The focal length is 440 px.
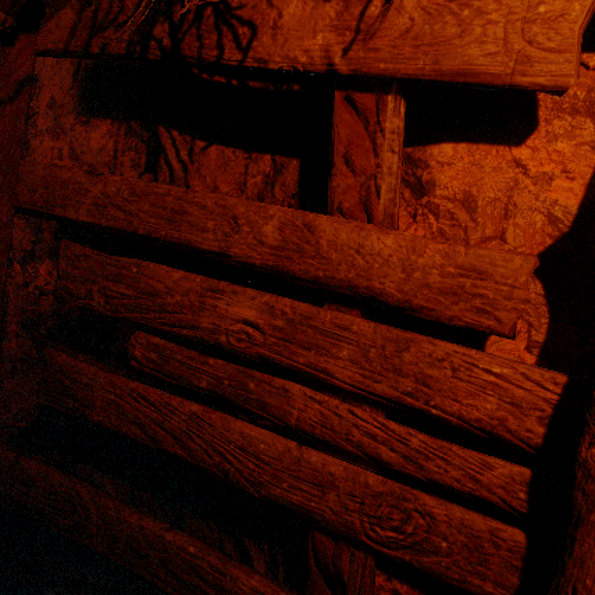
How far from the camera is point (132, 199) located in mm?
1772

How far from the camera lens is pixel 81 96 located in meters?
2.38

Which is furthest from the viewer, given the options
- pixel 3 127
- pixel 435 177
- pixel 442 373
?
pixel 3 127

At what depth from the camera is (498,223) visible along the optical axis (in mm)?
1495

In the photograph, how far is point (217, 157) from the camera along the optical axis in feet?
7.08

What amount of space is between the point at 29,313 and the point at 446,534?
2.43 m

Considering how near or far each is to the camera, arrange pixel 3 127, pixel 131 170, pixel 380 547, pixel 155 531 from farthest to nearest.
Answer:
pixel 131 170
pixel 3 127
pixel 155 531
pixel 380 547

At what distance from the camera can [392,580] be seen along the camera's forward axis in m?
1.59

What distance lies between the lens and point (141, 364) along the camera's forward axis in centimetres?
181

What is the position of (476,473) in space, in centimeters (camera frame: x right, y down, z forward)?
(54, 53, 134)

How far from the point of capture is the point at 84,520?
1912 mm

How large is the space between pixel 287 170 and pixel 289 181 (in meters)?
0.05

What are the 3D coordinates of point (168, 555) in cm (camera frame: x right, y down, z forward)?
(-50, 101, 175)

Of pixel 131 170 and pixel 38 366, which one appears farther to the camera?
pixel 38 366

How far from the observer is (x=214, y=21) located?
1.62 meters

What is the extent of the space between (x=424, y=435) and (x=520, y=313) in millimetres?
477

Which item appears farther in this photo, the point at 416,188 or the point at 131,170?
the point at 131,170

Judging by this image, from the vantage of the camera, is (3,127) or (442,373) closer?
(442,373)

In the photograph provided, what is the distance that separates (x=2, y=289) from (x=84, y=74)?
1.21 metres

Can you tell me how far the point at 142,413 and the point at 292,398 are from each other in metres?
0.66

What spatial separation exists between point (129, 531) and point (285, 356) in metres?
1.01

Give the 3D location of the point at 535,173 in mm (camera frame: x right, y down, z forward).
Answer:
(789, -412, 1458)

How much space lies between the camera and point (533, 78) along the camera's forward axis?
4.06 feet
